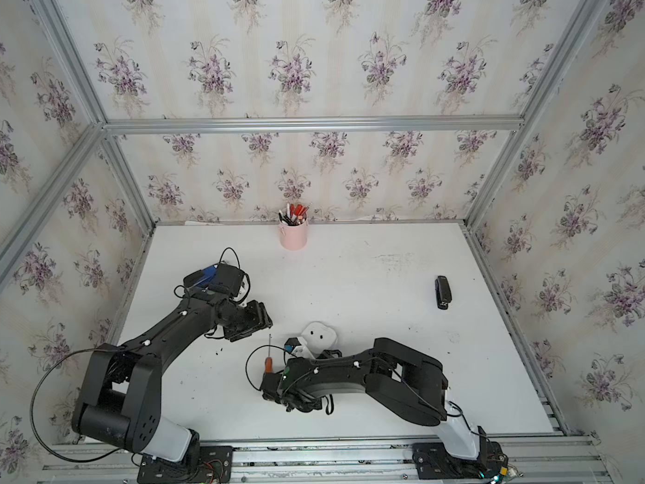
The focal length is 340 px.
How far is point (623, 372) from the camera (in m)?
0.713
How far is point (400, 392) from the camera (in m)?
0.497
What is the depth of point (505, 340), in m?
0.963
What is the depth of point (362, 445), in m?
0.783
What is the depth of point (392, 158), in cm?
109.0
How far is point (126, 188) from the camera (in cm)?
110.9
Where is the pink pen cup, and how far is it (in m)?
(292, 237), 1.140 m
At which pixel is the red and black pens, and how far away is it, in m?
(294, 215), 1.111 m
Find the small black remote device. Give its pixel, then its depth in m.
(443, 293), 0.996 m
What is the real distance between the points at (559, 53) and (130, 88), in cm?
108.8
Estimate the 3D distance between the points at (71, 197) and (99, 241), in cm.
14.8
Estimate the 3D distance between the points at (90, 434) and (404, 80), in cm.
100.4
